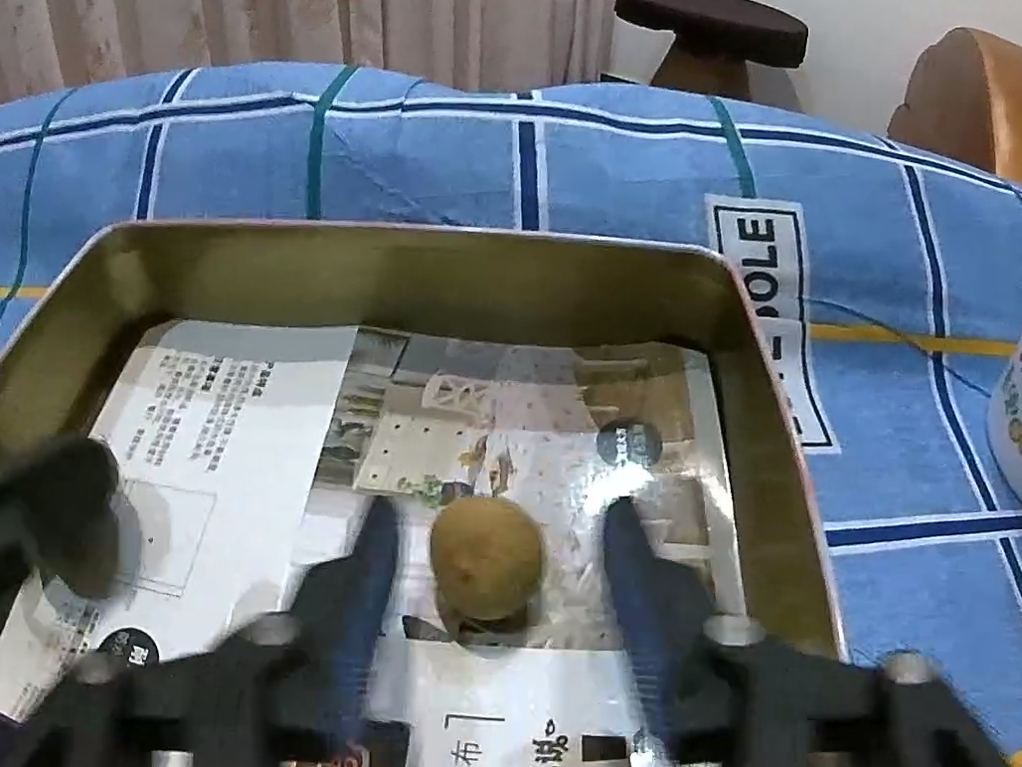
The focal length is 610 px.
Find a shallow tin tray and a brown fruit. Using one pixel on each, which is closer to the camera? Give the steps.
Shallow tin tray: at (497, 287), depth ~ 18.1 cm
Brown fruit: at (486, 547), depth ~ 12.2 cm
Compare the depths: 12.2 < 18.1
Answer: brown fruit
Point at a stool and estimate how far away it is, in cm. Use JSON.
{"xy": [724, 31], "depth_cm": 146.9}
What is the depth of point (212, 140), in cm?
21.0
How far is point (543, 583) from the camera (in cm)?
14.0
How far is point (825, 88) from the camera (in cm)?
188.0
